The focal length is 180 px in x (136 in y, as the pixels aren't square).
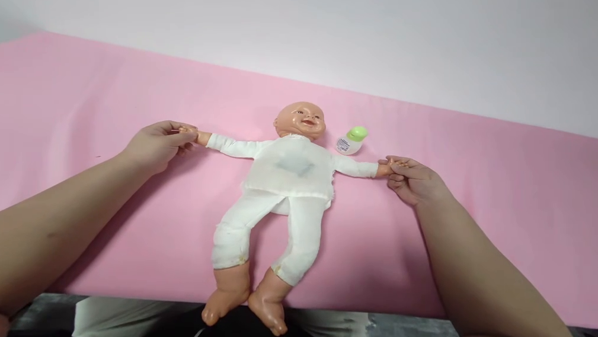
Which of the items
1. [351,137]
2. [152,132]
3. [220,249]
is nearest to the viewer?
[220,249]

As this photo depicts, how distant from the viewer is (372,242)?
1.144 ft

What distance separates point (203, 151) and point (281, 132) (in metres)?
0.176

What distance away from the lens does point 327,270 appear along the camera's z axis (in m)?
0.306

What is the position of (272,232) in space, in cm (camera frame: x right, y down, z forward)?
(-4.5, 14.0, 32.2)

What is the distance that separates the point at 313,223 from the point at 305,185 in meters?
0.077

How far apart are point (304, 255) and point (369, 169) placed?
26.0 centimetres

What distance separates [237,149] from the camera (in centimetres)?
38.5

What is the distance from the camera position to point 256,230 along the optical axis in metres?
0.320

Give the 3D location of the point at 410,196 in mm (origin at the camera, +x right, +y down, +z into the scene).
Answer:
(230, 76, 396)

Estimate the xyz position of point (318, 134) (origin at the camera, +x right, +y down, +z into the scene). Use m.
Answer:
(0.041, -0.095, 0.384)

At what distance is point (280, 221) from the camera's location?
1.085ft

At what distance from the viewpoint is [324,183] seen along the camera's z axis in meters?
0.349

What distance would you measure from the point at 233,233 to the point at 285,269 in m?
0.091

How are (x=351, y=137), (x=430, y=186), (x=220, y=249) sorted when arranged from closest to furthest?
(x=220, y=249), (x=430, y=186), (x=351, y=137)

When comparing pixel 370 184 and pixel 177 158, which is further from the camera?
pixel 370 184

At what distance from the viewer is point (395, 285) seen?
0.316 meters

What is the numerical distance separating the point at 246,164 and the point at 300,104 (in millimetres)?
213

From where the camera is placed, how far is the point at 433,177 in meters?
0.355

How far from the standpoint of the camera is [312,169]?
1.130ft

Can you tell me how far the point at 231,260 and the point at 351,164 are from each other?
31.1 cm

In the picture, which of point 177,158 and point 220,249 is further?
point 177,158

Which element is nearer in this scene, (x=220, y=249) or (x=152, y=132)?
(x=220, y=249)
